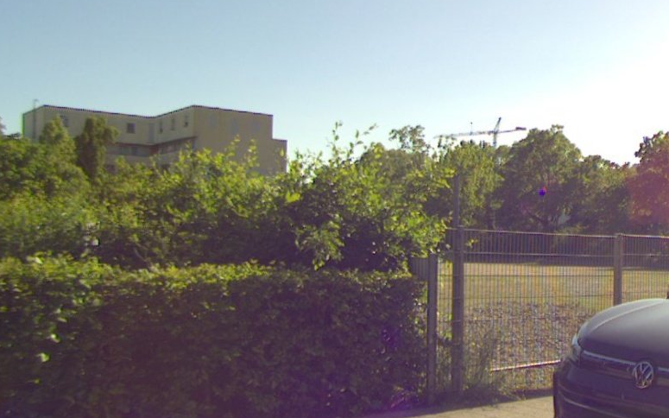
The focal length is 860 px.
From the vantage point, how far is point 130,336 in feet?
21.6

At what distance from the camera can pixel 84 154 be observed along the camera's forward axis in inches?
2511

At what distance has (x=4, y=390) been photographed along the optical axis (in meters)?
5.64

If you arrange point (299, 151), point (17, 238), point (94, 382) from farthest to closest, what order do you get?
point (17, 238) > point (299, 151) > point (94, 382)

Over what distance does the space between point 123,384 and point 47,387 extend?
445 millimetres

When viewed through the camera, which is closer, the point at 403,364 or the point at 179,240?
the point at 403,364

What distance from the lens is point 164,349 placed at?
6.21 meters

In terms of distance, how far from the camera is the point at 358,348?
23.0 feet

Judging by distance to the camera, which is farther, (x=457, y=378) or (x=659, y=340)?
(x=457, y=378)

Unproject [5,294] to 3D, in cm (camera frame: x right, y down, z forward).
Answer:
(-200, 52, 568)

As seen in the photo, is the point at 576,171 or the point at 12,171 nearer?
the point at 12,171

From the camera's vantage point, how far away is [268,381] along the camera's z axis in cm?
658

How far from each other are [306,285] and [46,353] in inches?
77.0

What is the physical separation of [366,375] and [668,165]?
62531mm

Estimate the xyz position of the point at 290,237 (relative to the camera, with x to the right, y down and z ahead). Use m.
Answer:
(-0.38, 0.24, 7.85)

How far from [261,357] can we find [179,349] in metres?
0.63

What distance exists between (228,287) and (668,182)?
6549 centimetres

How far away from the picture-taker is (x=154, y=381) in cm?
634

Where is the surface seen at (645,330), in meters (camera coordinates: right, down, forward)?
(1.68, 0.63, 4.43)

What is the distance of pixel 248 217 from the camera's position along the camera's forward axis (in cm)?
861

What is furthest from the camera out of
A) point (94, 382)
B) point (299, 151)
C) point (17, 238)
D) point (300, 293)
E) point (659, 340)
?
point (17, 238)

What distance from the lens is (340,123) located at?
8.49 metres

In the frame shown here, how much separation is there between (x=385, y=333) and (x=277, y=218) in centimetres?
151
